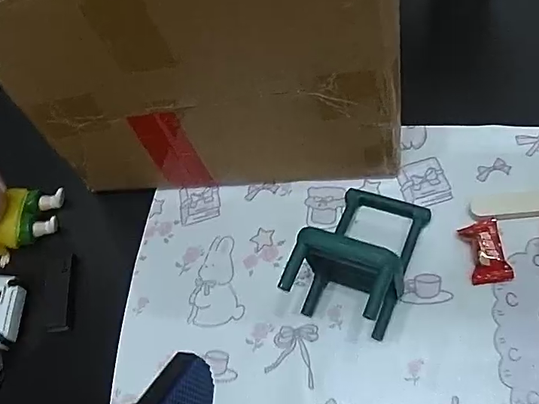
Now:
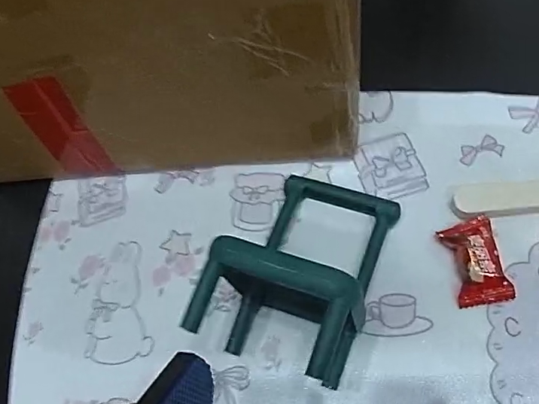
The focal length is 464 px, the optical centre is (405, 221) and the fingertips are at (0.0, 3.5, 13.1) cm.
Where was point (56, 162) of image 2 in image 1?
[162, 176]
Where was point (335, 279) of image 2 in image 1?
[384, 254]
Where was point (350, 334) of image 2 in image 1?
[393, 300]
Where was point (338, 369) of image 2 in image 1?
[383, 324]
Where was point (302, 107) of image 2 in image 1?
[359, 138]
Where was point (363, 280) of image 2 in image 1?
[404, 262]
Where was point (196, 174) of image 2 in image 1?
[277, 187]
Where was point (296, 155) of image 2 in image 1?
[353, 173]
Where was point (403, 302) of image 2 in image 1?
[432, 280]
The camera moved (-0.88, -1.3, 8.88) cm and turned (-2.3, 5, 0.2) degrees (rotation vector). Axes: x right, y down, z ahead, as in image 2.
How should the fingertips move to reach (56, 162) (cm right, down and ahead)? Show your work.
Match in image 1: (162, 176)
Lens distortion: too large to triangulate
Depth by eye ~ 20.7 cm
Right of the camera ~ -19.8 cm
Down from the camera ~ -3.4 cm
Offset = (right, down, depth) - fingertips = (-19.8, -3.4, 20.7) - (0.0, 3.5, 13.1) = (-19.8, -6.9, 7.6) cm
Would closing now pinch that exact spot? no
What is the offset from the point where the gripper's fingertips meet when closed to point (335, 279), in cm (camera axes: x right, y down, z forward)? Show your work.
Match in image 1: (384, 254)
Lens distortion: small
Corrected for the turn = (384, 254) rotated by (2.3, -5, -0.2) degrees = (343, 236)
Parallax in y = 236 - 279 = -43 px
Pixels from centre = 236 - 221 = 15 px
Depth = (focal length * move down - pixels from centre * move ahead) / parallax = (464 * (-1.3) - 15 * 8.88) / (-43) = (-603.2 - 133.2) / (-43) = -736.4 / (-43) = 17.1 cm
Right of the camera = (x - centre x) * depth / focal length = (335 - 405) * 17.1 / 464 = -2.6 cm
Down from the camera = (y - centre y) * depth / focal length = (279 - 221) * 17.1 / 464 = 2.1 cm
Offset = (right, down, depth) - fingertips = (-2.6, 2.1, 17.1) - (0.0, 3.5, 13.1) = (-2.6, -1.4, 4.0) cm
Would closing now pinch that exact spot? no
